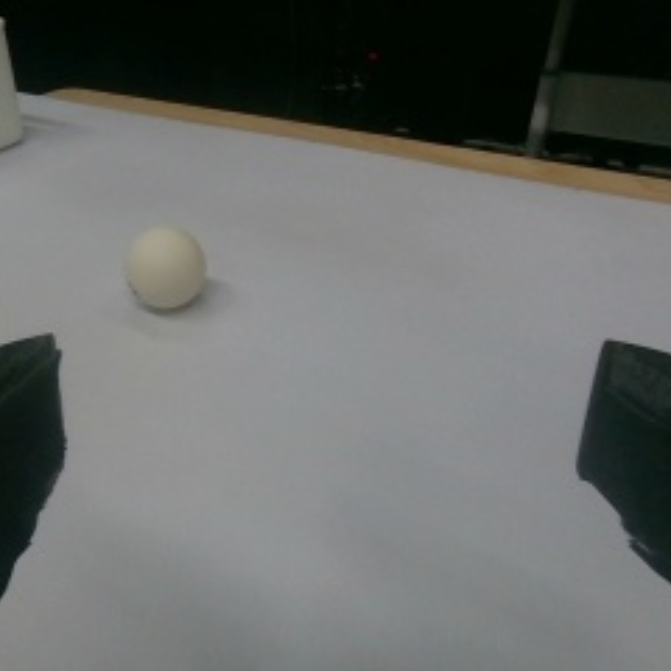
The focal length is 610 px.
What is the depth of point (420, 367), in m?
0.263
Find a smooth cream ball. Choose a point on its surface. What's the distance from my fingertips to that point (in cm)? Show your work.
Where the fingertips would meet: at (307, 370), depth ≈ 11.2 cm
Smooth cream ball: at (166, 258), depth ≈ 28.5 cm
Forward = object depth - fingertip depth = 28.5 - 11.2 = 17.3 cm
Right of the fingertips ≈ -5.2 cm
Down from the fingertips ≈ -4.2 cm
Straight-line distance = sqrt(forward^2 + right^2 + down^2) = sqrt(17.3^2 + (-5.2)^2 + (-4.2)^2) = 18.5 cm
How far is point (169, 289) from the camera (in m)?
0.286
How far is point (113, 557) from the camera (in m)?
0.193
